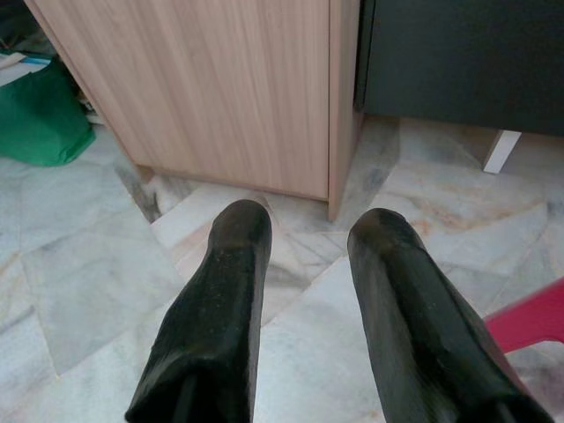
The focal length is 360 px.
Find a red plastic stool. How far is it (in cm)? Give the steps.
Pixel: (533, 321)
Endpoints: (523, 299), (545, 340)
Size in the image = √((545 − 523)² + (340 − 299)²) = 47 px
Actual size ≈ 4.9 cm
Depth = focal length × actual size / size in the image = 360 × 4.9 / 47 = 37.5 cm
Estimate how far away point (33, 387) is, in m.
0.73
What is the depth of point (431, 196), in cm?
92.2
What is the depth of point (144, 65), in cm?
67.4
